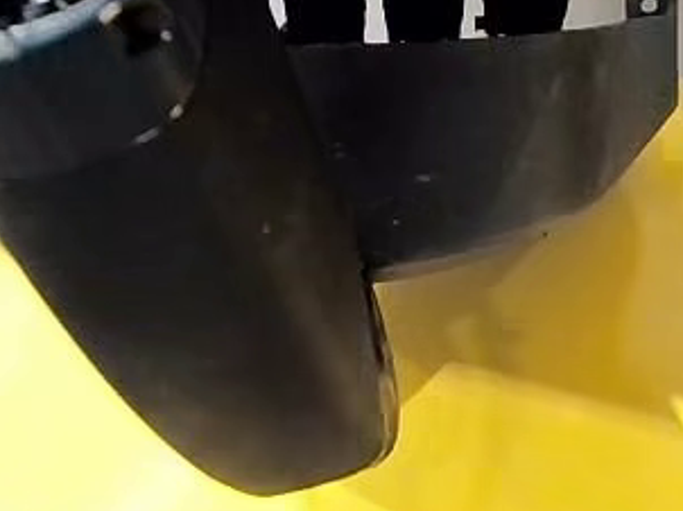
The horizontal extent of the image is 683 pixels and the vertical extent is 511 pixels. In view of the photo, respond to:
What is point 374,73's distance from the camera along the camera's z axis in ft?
0.309

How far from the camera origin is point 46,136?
58 millimetres

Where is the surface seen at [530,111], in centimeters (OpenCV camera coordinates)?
(2.9, -2.2, 10.1)

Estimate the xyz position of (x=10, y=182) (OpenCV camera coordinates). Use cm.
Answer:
(-3.0, -0.7, 6.2)

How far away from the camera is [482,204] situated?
10.2cm

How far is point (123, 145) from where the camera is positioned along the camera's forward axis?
0.196 ft

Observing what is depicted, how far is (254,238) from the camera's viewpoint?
0.070 m

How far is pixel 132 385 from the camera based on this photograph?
79 millimetres

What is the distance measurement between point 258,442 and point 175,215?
0.033 meters

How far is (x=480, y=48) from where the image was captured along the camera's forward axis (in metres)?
0.095

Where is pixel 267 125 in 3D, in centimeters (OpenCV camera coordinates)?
(-0.8, -1.4, 6.9)

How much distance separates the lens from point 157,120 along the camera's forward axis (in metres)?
0.060

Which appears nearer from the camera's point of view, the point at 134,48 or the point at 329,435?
the point at 134,48

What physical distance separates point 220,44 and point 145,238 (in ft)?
0.065

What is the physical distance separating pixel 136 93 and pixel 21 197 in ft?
0.050

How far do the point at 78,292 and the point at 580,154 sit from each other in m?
0.079

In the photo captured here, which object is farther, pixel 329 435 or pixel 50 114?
pixel 329 435

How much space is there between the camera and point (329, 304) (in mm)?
81

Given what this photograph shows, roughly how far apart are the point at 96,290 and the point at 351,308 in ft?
0.098

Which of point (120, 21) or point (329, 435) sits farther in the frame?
point (329, 435)

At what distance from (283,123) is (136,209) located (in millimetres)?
18
